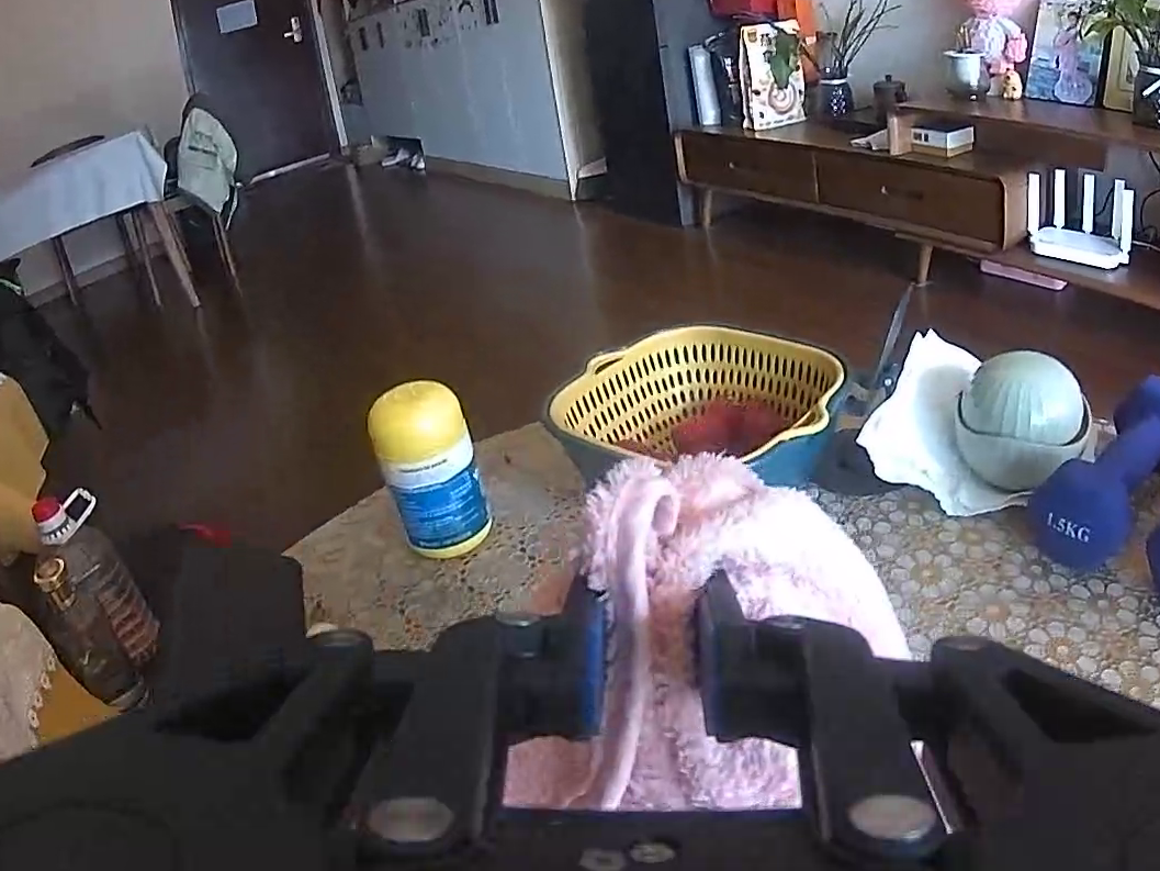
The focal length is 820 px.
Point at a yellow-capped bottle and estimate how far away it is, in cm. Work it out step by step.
Position in the image: (429, 465)
Edges: (387, 486), (473, 455)
Span in the image = √((473 - 387)² + (486 - 455)²) = 91 px
Physical span ≈ 5.8 cm
Depth = focal length · physical span / span in the image = 820 · 5.8 / 91 = 52.3 cm
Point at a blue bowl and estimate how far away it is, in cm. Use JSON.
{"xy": [797, 461], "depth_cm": 50.3}
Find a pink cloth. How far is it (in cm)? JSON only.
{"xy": [740, 557], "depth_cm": 12.8}
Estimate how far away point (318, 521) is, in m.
1.52
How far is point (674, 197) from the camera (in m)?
2.66
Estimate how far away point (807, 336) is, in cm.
185.8
